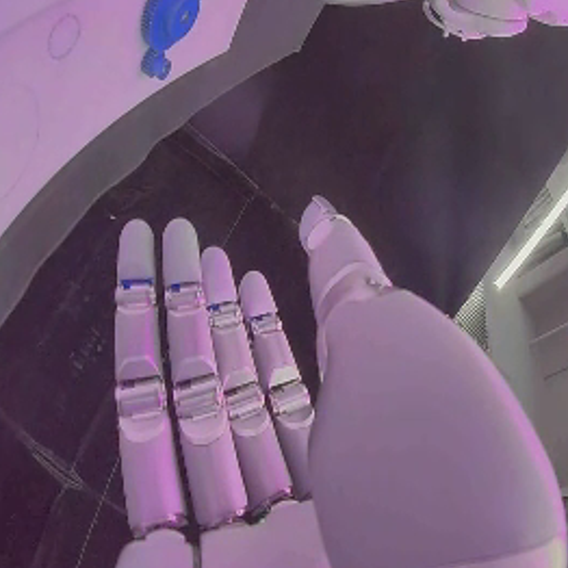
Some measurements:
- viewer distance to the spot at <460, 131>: 938 mm
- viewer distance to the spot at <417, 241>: 1152 mm
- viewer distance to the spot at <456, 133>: 944 mm
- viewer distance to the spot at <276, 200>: 1086 mm
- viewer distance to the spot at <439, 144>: 969 mm
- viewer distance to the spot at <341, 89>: 913 mm
